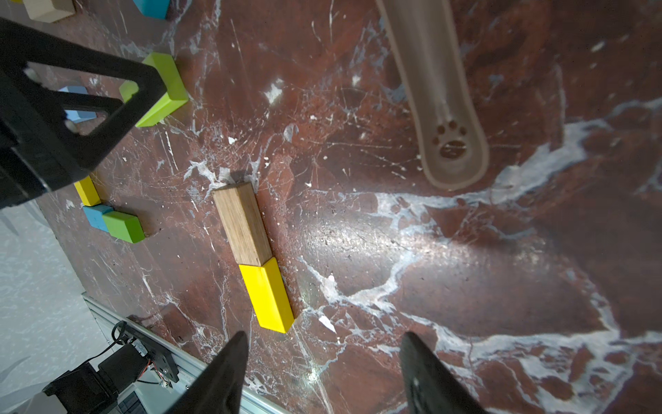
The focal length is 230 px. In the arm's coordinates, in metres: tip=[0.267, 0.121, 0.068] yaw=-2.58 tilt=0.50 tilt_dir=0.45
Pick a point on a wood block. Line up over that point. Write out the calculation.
Wood block: at (235, 201)
Where the gripper would land: (372, 257)
Offset right in the image: about -0.099 m
Offset up in the image: about 0.021 m
Image right, in the arm's axes = (cos(yaw), sin(yaw)) = (cos(-2.58), sin(-2.58)) = (-0.846, -0.533)
Image up, in the arm's axes = (-sin(yaw), cos(yaw)) = (0.533, -0.846)
Move = offset right * image right + offset up * image up = -0.099 * (-0.846, -0.533) + 0.021 * (0.533, -0.846) = (0.095, 0.035) m
Target = tip + move = (0.267, 0.121) + (0.095, 0.035) = (0.362, 0.156) m
Distance to move = sqrt(0.095^2 + 0.035^2) = 0.101 m
Already lined up (within 0.02 m)? 0.101 >= 0.02, so no
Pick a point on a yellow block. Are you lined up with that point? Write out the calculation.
Yellow block: at (263, 279)
Where the gripper would land: (372, 257)
Offset right in the image: about -0.081 m
Offset up in the image: about -0.037 m
Image right, in the arm's axes = (cos(yaw), sin(yaw)) = (cos(-2.58), sin(-2.58)) = (-0.846, -0.533)
Image up, in the arm's axes = (-sin(yaw), cos(yaw)) = (0.533, -0.846)
Move = offset right * image right + offset up * image up = -0.081 * (-0.846, -0.533) + (-0.037) * (0.533, -0.846) = (0.049, 0.074) m
Target = tip + move = (0.267, 0.121) + (0.049, 0.074) = (0.316, 0.195) m
Distance to move = sqrt(0.049^2 + 0.074^2) = 0.089 m
Lined up (within 0.02 m)? 0.089 >= 0.02, so no
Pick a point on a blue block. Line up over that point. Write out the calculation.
Blue block: at (97, 210)
Where the gripper would land: (372, 257)
Offset right in the image: about -0.367 m
Offset up in the image: about -0.044 m (as if seen from straight overhead; perspective puts the point's pixel above the landing spot)
Image right, in the arm's axes = (cos(yaw), sin(yaw)) = (cos(-2.58), sin(-2.58)) = (-0.846, -0.533)
Image up, in the arm's axes = (-sin(yaw), cos(yaw)) = (0.533, -0.846)
Move = offset right * image right + offset up * image up = -0.367 * (-0.846, -0.533) + (-0.044) * (0.533, -0.846) = (0.287, 0.233) m
Target = tip + move = (0.267, 0.121) + (0.287, 0.233) = (0.554, 0.354) m
Distance to move = sqrt(0.287^2 + 0.233^2) = 0.370 m
Already lined up (within 0.02 m)? 0.370 >= 0.02, so no
